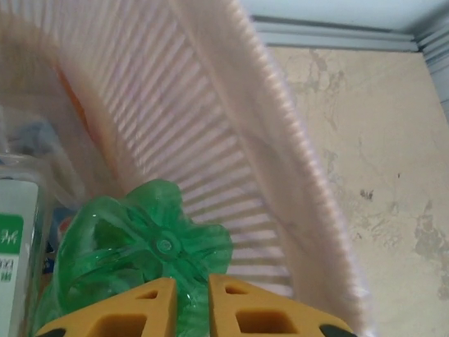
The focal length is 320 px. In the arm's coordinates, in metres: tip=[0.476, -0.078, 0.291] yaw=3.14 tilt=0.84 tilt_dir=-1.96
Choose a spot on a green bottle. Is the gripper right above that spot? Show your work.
Green bottle: at (125, 243)
Where the gripper would land: (86, 275)
Gap right in the picture: about -0.014 m (measured parallel to the ground, though from here the point appears right of the landing spot)
Gap up in the picture: about 0.014 m
Picture right, in the arm's axes = (cos(yaw), sin(yaw)) = (cos(3.14), sin(3.14)) = (-1.000, 0.002)
Picture up, in the arm's axes = (-sin(yaw), cos(yaw)) = (-0.002, -1.000)
Move = gap right * picture right + gap up * picture up = -0.014 * (-1.000, 0.002) + 0.014 * (-0.002, -1.000) = (0.014, -0.014) m
Goal = tip + move = (0.476, -0.078) + (0.014, -0.014) = (0.490, -0.092) m
Distance to move = sqrt(0.014^2 + (-0.014)^2) = 0.01980 m
Lined up (within 0.02 m)? 0.01980 < 0.02, so yes
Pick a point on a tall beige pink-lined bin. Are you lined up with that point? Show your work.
Tall beige pink-lined bin: at (183, 92)
Where the gripper would land: (86, 275)
Gap right in the picture: about -0.001 m
Gap up in the picture: about 0.067 m
Picture right, in the arm's axes = (cos(yaw), sin(yaw)) = (cos(3.14), sin(3.14)) = (-1.000, 0.002)
Picture up, in the arm's axes = (-sin(yaw), cos(yaw)) = (-0.002, -1.000)
Move = gap right * picture right + gap up * picture up = -0.001 * (-1.000, 0.002) + 0.067 * (-0.002, -1.000) = (0.001, -0.067) m
Goal = tip + move = (0.476, -0.078) + (0.001, -0.067) = (0.477, -0.145) m
Distance to move = sqrt(0.001^2 + (-0.067)^2) = 0.067 m
Lined up (within 0.02 m)? 0.067 >= 0.02, so no
